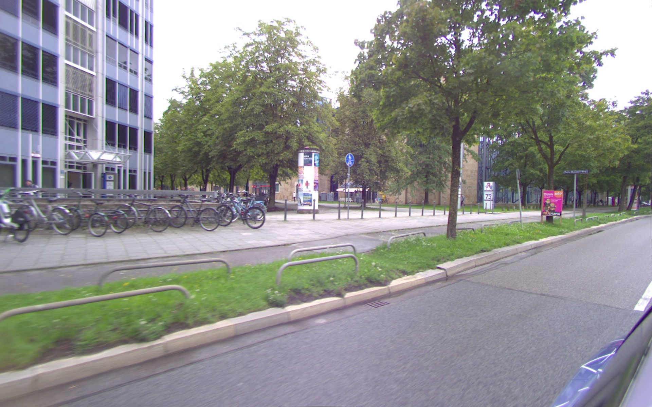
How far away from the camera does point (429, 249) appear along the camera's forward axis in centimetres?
845

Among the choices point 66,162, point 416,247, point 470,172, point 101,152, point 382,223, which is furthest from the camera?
point 470,172

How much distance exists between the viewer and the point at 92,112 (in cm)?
2473

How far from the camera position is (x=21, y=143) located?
19.6 meters

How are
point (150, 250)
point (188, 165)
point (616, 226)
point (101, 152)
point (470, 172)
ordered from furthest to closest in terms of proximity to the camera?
point (470, 172) > point (188, 165) > point (101, 152) > point (616, 226) > point (150, 250)

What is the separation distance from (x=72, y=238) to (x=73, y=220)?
1.89 ft

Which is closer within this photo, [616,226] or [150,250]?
[150,250]

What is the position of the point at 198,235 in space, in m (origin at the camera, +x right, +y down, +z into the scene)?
(-3.45, 0.97, 9.43)

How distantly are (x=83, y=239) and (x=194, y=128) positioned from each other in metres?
23.5

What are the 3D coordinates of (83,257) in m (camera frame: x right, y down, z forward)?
(-4.50, 1.06, 6.35)

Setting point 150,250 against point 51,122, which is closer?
point 150,250

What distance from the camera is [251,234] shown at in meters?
10.2

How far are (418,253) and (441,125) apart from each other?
3.24m

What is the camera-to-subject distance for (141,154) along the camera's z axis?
29.5 metres

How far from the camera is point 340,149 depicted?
2981 centimetres

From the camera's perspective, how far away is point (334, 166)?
29.2 metres

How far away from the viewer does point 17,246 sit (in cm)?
703

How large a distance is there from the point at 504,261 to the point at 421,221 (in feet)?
23.4

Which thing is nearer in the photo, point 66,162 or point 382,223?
point 382,223

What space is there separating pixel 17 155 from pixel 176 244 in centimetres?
1830

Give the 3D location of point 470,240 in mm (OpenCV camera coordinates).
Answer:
(4218, 1112, 9546)

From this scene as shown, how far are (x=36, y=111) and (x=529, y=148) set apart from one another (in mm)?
45567

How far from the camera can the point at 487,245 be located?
914cm
